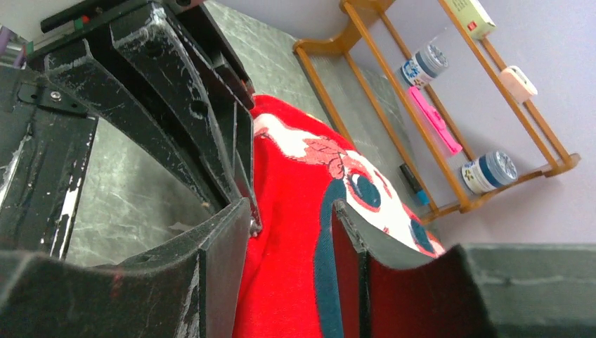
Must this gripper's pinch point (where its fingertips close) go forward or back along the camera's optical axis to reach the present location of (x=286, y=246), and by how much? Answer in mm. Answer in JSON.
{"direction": "forward", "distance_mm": 40}

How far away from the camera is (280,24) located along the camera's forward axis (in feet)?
2.44

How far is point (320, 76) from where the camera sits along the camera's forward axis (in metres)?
0.74

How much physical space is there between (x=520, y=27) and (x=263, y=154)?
0.72 m

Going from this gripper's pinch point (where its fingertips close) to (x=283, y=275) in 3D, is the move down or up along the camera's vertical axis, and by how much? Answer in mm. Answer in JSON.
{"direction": "down", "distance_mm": 44}

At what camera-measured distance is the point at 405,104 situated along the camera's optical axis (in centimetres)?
57.9

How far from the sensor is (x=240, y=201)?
0.14 m

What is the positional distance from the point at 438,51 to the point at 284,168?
1.726ft

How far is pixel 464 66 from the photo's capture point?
0.76 metres

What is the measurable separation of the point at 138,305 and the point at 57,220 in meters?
0.38

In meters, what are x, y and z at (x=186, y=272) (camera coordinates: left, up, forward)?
(0.027, -0.024, 0.070)

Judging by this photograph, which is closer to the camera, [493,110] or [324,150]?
[324,150]

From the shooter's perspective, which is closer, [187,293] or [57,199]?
[187,293]

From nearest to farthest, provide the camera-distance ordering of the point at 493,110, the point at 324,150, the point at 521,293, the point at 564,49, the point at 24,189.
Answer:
the point at 521,293 → the point at 324,150 → the point at 24,189 → the point at 564,49 → the point at 493,110

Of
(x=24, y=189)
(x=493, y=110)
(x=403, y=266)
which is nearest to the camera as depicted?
(x=403, y=266)

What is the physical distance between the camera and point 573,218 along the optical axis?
0.54m

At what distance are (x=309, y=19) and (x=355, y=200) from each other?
0.64 m

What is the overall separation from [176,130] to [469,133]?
723 millimetres

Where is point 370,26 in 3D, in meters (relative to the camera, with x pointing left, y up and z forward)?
(-0.151, 0.317, 0.682)

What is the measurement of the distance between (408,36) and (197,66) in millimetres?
817

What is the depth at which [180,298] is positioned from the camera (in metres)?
0.07

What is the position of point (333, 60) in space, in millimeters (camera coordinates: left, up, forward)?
(-79, 282, 802)

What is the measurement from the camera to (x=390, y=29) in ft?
2.32

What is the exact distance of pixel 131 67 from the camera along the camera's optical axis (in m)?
0.13

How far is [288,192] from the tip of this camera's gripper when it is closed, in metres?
0.07

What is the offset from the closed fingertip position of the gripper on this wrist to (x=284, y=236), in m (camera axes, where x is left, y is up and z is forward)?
(0.006, -0.025, 0.044)
